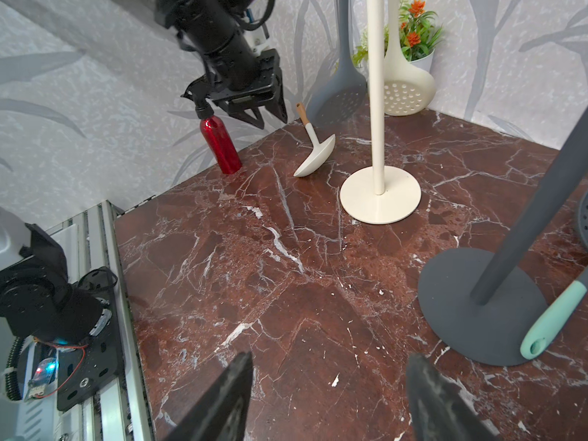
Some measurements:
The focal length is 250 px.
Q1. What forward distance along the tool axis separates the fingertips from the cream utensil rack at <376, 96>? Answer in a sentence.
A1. The fingertips would come level with the cream utensil rack at <376, 96> after a forward move of 296 millimetres.

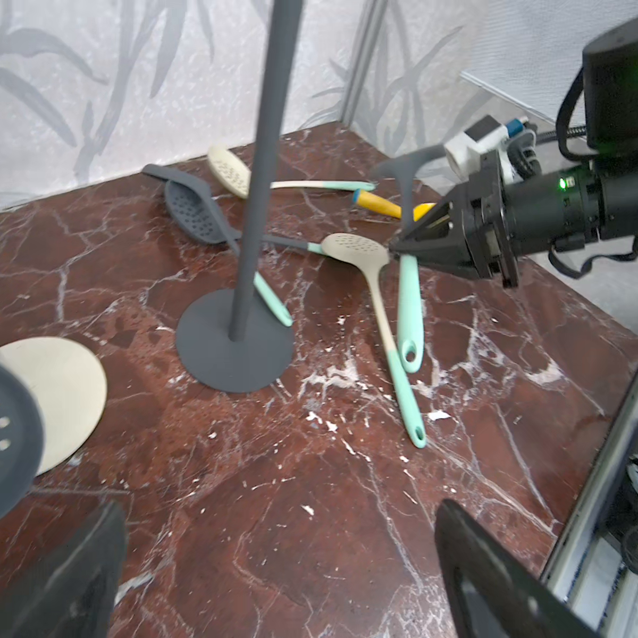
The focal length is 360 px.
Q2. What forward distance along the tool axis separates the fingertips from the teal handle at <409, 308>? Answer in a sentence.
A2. The fingertips would come level with the teal handle at <409, 308> after a forward move of 224 millimetres.

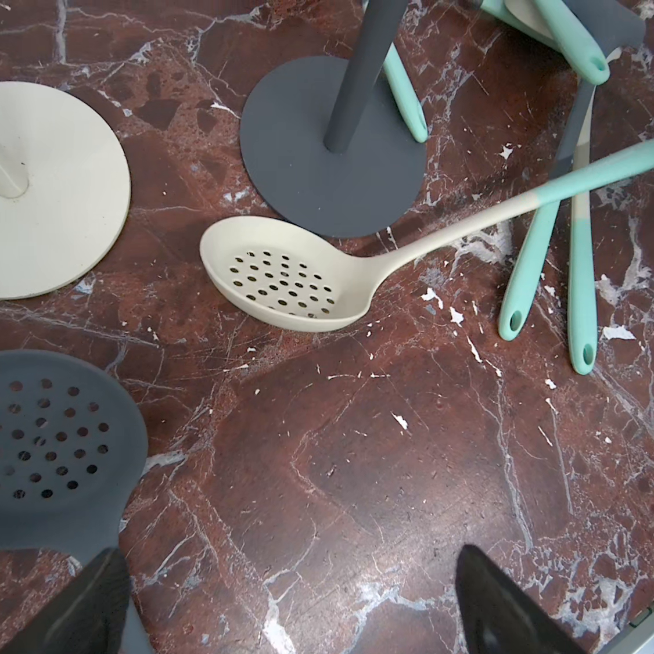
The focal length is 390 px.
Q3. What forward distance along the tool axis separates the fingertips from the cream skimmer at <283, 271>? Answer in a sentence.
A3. The fingertips would come level with the cream skimmer at <283, 271> after a forward move of 169 millimetres.

